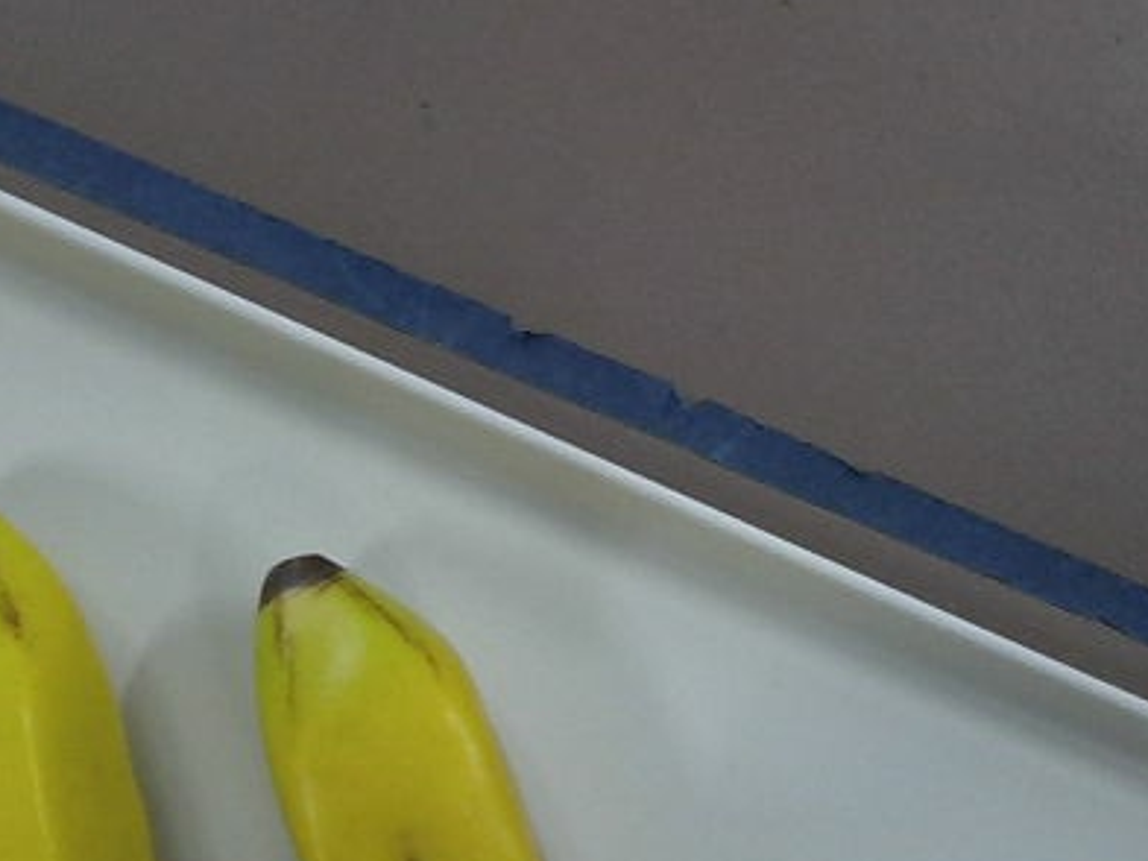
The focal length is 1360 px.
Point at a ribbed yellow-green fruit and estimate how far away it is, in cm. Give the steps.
Position in the image: (408, 824)
Edges: (299, 855), (507, 776)
Size in pixels = sqrt((507 - 299)^2 + (855 - 776)^2) = 222 px
Actual size: about 3.1 cm
Distance = focal length * actual size / size in pixels = 1360 * 3.1 / 222 = 19.0 cm
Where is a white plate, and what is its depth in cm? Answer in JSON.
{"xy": [839, 818], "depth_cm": 22.7}
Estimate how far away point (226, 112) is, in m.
0.231
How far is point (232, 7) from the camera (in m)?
0.234
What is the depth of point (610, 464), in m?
0.233
